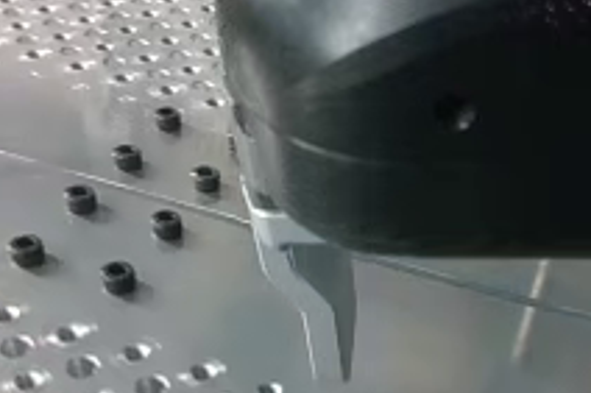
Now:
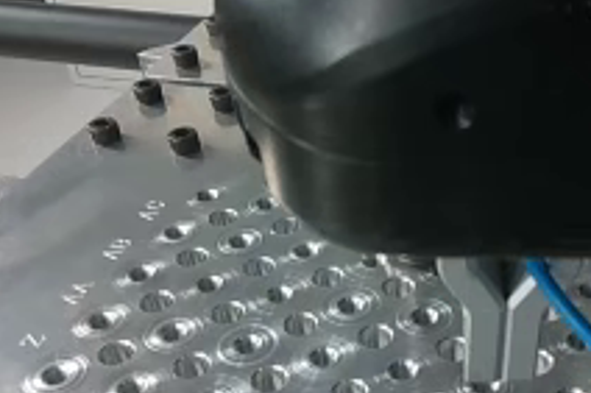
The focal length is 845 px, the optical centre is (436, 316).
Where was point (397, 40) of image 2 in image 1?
moved
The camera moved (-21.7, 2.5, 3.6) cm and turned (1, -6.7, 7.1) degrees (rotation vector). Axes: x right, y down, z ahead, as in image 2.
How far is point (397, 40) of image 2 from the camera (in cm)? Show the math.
Same point in image 1: it moved, so can't triangulate
Estimated depth ≈ 7.4 cm
